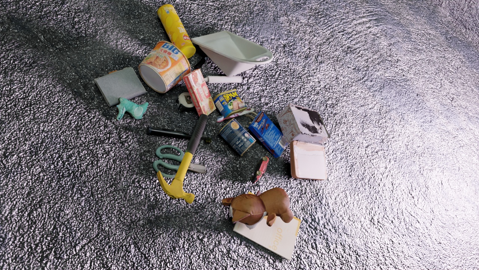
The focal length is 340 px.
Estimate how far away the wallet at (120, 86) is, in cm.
111.1
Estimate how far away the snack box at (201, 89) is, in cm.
116.9
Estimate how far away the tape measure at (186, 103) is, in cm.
118.2
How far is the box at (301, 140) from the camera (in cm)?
124.8
